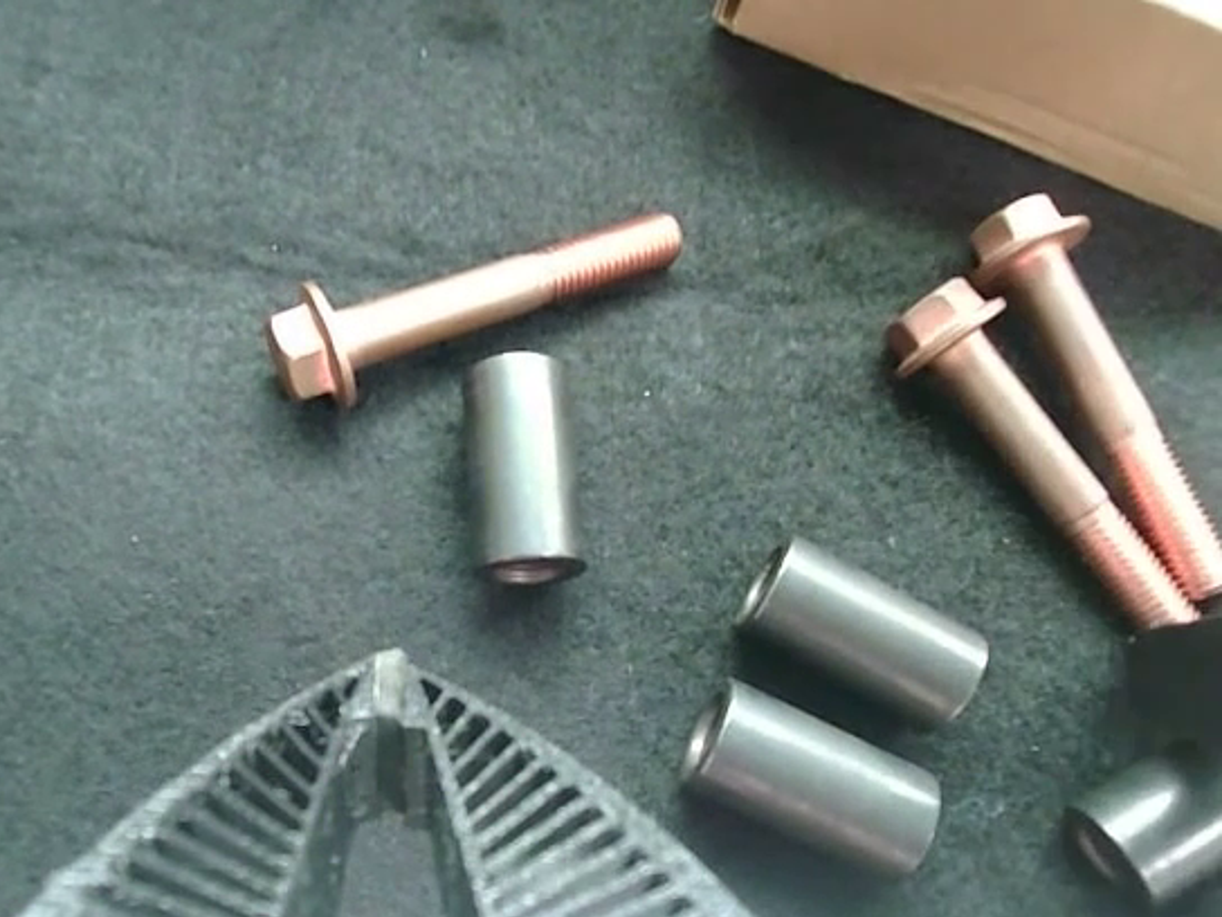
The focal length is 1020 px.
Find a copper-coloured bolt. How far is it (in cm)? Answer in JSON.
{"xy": [940, 336], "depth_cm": 17.7}
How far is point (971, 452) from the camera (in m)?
0.185
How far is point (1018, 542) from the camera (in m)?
0.182
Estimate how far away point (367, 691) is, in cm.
13.0
